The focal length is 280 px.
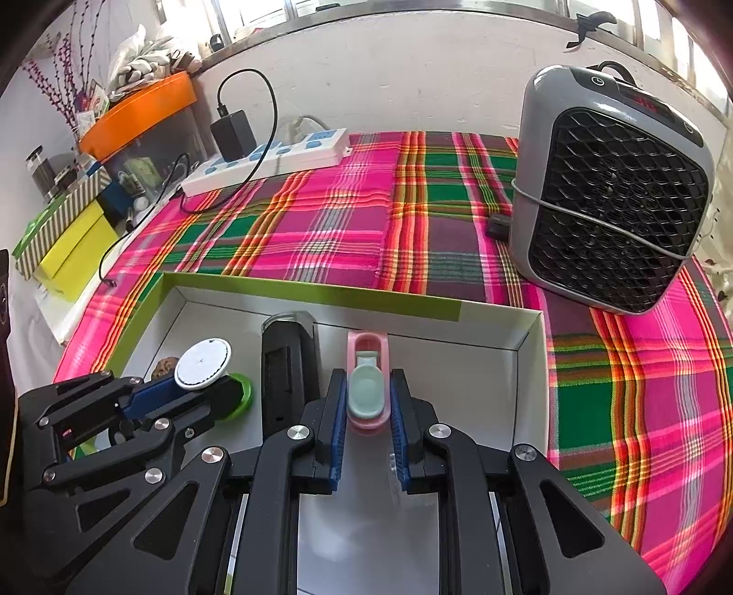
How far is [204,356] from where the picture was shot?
122 mm

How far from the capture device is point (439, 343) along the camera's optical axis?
141 mm

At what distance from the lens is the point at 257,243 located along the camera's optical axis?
225 mm

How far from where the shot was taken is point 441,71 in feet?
0.941

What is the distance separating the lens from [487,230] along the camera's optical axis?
0.612ft

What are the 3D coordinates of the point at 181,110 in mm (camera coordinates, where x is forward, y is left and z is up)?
(343, 339, 365)

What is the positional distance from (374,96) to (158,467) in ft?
1.581

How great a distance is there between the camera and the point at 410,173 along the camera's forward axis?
0.855ft

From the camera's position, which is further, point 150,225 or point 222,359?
point 150,225

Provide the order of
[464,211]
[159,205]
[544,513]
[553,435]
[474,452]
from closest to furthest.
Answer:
[544,513] → [474,452] → [553,435] → [464,211] → [159,205]

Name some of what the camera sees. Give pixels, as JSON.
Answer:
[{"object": "yellow box", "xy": [73, 256]}, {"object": "orange tray", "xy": [142, 110]}, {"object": "grey fan heater", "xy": [609, 192]}]

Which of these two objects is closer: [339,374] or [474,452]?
[474,452]

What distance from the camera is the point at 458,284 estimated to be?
0.165m

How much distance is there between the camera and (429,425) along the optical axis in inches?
3.27

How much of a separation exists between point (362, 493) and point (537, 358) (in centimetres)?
9.4

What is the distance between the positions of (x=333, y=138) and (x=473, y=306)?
282 millimetres

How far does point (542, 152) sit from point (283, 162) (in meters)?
0.289

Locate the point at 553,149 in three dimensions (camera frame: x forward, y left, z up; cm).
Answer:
(8.8, -8.2, 6.8)
